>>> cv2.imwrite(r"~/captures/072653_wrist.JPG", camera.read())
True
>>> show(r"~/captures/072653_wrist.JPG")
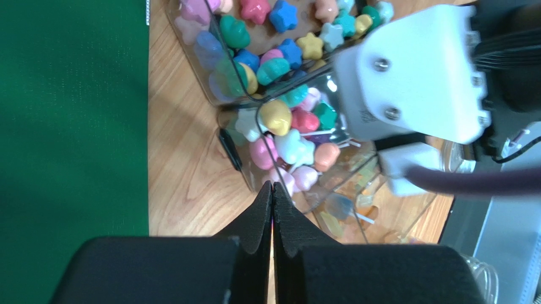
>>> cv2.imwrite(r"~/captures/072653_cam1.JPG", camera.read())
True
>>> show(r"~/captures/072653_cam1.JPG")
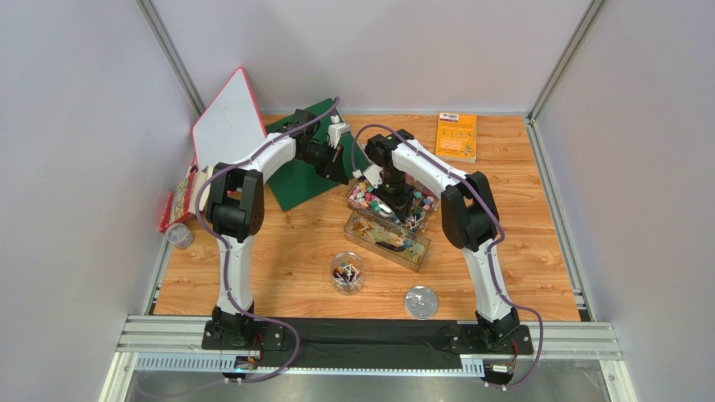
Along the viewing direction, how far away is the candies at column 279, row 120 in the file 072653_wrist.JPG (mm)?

174

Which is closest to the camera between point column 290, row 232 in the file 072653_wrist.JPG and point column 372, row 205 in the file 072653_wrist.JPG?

point column 290, row 232 in the file 072653_wrist.JPG

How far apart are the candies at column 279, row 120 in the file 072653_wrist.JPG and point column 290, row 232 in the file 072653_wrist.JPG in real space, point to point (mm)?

102

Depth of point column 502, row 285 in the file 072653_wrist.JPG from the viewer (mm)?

570

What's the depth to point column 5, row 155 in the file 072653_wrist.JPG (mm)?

135

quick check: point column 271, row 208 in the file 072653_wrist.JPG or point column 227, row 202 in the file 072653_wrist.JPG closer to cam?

point column 271, row 208 in the file 072653_wrist.JPG

